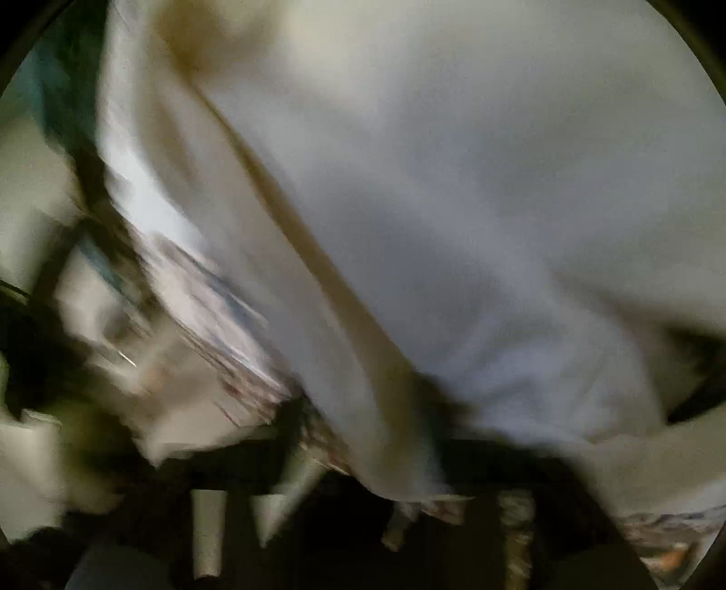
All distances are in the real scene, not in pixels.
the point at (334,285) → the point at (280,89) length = 6.5 cm.
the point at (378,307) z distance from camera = 8.9 cm.
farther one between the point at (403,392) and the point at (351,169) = The point at (403,392).
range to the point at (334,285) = 9.4 cm.
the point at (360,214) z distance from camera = 7.0 cm.
